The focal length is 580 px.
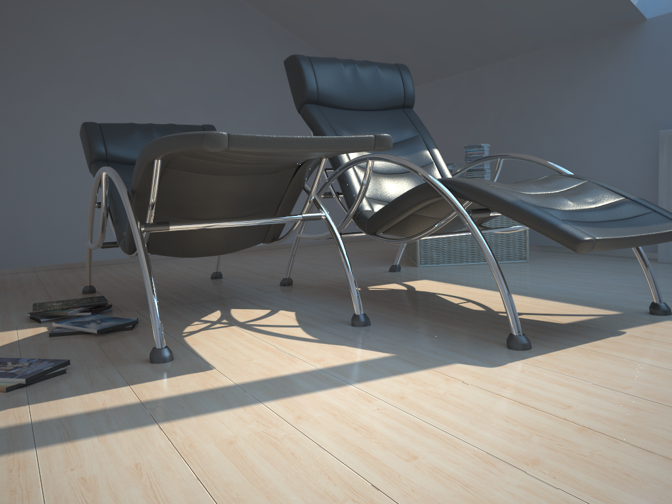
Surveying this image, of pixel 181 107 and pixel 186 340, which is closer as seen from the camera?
pixel 186 340

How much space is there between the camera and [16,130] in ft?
14.6

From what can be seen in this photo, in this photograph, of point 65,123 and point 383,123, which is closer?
point 383,123

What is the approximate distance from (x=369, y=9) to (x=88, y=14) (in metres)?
2.25

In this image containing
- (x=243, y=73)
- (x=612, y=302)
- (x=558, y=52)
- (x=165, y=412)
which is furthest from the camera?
(x=243, y=73)

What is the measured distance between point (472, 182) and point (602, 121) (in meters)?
2.41

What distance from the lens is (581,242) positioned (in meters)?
1.70

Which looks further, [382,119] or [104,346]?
[382,119]

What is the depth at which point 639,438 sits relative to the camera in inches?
45.6

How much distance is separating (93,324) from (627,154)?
3368 millimetres

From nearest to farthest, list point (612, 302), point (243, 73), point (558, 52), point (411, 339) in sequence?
point (411, 339) < point (612, 302) < point (558, 52) < point (243, 73)

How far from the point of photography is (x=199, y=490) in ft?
3.37

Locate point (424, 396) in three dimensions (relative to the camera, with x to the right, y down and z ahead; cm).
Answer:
(22, 36, 144)

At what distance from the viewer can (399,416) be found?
132 centimetres

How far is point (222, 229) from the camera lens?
97.9 inches

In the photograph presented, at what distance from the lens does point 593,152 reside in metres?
4.02

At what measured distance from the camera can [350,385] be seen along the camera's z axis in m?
1.55

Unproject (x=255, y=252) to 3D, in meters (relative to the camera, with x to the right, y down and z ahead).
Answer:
(-0.74, 0.00, 5.37)

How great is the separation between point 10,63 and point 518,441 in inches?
184

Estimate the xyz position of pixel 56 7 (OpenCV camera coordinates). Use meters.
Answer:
(-2.18, -1.91, 4.54)

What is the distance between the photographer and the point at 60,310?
2.61 metres

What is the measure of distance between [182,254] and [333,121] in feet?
3.45

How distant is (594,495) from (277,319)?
5.30ft
